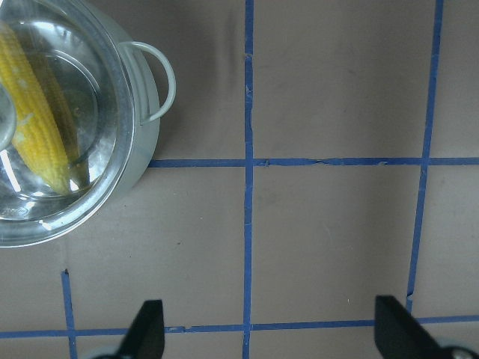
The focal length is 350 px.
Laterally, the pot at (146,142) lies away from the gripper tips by 0.108 m to the left.
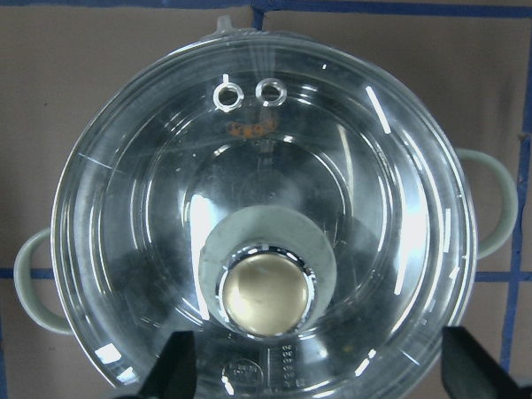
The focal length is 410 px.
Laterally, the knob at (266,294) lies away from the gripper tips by 0.020 m to the left.
